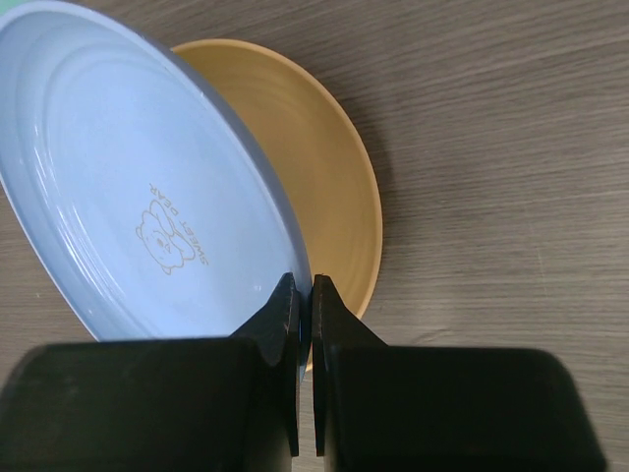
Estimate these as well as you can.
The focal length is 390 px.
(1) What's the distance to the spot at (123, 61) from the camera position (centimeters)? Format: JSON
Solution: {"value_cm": 14.6}
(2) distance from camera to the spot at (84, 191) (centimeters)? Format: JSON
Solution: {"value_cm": 20.3}
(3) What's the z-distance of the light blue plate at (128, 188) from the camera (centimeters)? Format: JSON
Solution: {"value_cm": 18.9}
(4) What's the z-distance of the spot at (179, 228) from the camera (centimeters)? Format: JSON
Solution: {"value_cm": 18.4}
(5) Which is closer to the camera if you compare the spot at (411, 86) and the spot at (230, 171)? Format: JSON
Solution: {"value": "spot at (230, 171)"}
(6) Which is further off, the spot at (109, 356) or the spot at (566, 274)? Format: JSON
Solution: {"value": "spot at (566, 274)"}
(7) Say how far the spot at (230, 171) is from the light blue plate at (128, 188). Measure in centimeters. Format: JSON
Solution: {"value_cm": 7.2}
